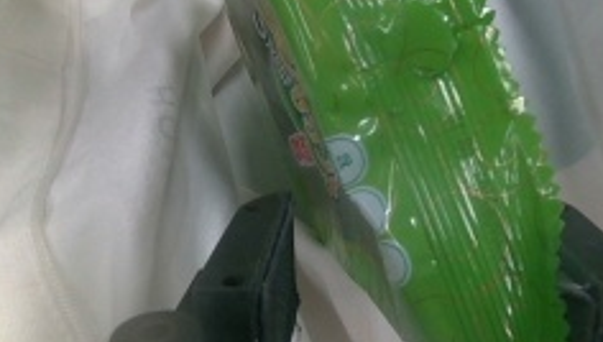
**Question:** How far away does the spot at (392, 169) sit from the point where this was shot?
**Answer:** around 7.9cm

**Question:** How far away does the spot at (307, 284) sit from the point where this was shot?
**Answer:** around 19.6cm

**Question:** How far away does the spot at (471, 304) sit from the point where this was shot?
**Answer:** around 7.7cm

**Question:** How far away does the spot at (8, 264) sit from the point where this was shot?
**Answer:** around 17.0cm

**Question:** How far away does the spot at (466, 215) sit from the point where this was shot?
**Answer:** around 7.7cm

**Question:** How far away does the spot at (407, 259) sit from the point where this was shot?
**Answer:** around 7.8cm

